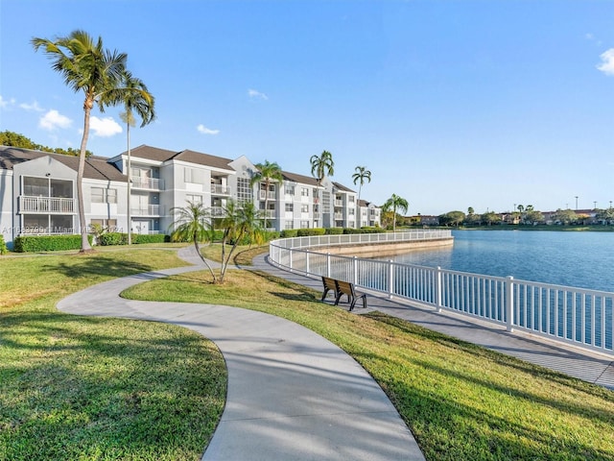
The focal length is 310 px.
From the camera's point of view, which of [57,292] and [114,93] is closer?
[57,292]

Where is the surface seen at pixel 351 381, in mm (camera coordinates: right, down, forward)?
(586, 1984, 4031)

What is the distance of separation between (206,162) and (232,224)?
25.8m

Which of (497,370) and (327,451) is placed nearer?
(327,451)

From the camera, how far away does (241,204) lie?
12.1 m

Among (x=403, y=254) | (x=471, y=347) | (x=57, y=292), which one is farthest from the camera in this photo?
(x=403, y=254)

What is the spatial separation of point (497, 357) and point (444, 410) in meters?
2.69

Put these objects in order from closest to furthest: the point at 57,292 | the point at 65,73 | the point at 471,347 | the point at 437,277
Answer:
the point at 471,347 < the point at 437,277 < the point at 57,292 < the point at 65,73

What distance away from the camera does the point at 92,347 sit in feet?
16.6

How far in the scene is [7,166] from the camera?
2161 cm

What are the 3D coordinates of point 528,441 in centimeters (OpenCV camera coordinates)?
(213, 202, 295)

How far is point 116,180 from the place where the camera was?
27953mm

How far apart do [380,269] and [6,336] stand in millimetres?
9112

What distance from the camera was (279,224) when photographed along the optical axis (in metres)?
44.6

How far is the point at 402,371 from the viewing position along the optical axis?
4.41m

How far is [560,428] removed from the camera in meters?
3.22

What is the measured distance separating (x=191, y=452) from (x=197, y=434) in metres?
0.24

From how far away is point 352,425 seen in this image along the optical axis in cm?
312

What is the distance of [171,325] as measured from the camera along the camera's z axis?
20.9 ft

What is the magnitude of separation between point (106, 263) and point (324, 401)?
15131mm

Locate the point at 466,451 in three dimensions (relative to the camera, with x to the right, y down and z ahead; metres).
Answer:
(1.43, 1.98, 2.76)

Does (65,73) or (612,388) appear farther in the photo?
(65,73)

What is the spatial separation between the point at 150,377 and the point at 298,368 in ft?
6.43
